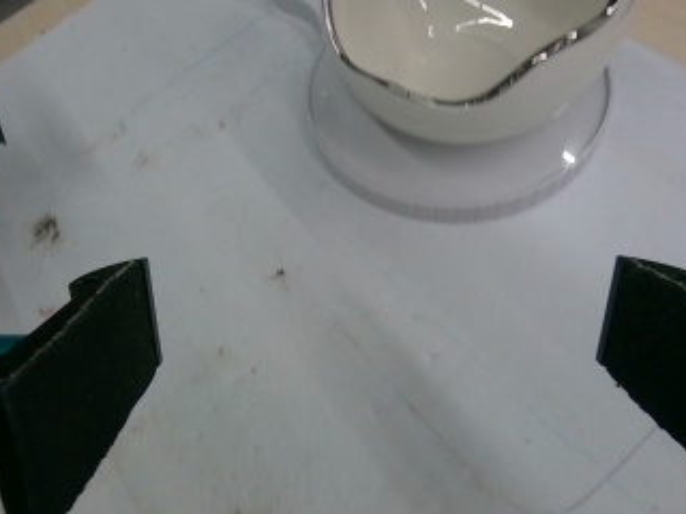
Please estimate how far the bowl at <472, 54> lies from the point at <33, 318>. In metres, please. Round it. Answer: 0.29 metres
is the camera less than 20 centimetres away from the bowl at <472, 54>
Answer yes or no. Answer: No
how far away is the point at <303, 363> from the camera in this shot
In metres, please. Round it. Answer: 0.23 metres
